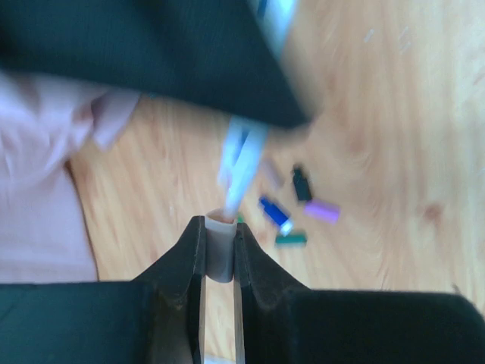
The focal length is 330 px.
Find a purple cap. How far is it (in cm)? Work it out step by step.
Position in the image: (322, 210)
Endpoints: (305, 204), (338, 216)
Size in the image = √((338 - 305)² + (216 - 204)²) = 35 px
Real size ≈ 3.1 cm
Depth = focal length · real size / size in the image = 330 · 3.1 / 35 = 29.2 cm
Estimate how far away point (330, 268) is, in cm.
32.2
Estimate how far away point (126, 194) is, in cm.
44.7
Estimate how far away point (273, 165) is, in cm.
31.1
